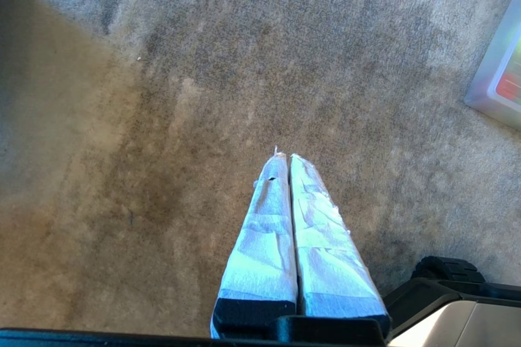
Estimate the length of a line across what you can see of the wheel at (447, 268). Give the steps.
Physical size: about 10.0 cm
Opposite edges: (415, 266), (478, 271)
Size in the image = sqrt((478 - 415)^2 + (271 - 266)^2) = 63 px
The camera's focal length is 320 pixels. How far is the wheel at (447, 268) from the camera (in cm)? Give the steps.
Distance = focal length * physical size / size in the image = 320 * 10.0 / 63 = 50.8 cm
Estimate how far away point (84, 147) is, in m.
0.566
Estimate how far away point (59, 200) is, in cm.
56.7
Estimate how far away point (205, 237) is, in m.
0.576
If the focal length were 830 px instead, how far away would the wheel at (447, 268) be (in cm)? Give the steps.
Distance = focal length * physical size / size in the image = 830 * 10.0 / 63 = 131.7 cm
